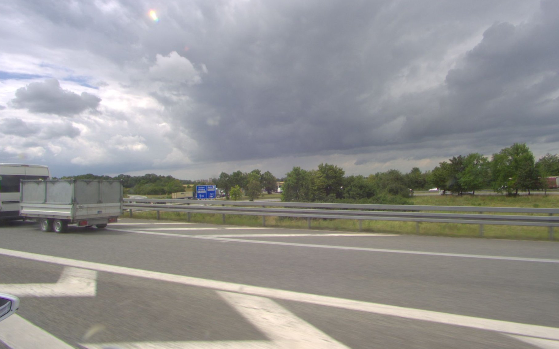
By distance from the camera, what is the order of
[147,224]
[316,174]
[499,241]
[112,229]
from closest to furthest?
[499,241]
[112,229]
[147,224]
[316,174]

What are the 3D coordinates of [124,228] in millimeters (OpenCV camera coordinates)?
(-5663, 1918, 11090)

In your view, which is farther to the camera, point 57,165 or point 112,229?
point 57,165

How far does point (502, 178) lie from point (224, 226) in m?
89.0

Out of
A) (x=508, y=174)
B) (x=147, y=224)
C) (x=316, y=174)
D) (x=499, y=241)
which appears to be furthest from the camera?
(x=508, y=174)

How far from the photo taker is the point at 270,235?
31.9 ft

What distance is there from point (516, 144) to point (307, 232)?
90628 millimetres

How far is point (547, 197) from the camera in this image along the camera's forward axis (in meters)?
69.8

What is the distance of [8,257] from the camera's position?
6446 mm

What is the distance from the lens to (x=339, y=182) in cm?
6520

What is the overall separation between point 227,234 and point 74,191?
5126 mm

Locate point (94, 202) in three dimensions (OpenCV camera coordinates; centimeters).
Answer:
(-601, 88, 988)

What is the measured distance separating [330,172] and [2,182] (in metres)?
57.1

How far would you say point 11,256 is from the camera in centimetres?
652

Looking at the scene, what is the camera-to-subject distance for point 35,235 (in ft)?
31.1

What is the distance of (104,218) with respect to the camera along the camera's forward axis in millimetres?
10265

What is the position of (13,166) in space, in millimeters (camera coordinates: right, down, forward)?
(-10235, -290, 11779)

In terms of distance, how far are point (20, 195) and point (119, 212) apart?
4.61m

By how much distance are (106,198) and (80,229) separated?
184cm

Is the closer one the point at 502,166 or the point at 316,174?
the point at 316,174

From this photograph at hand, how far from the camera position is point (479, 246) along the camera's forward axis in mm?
7937

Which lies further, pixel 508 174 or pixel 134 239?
pixel 508 174

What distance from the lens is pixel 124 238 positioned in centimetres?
897
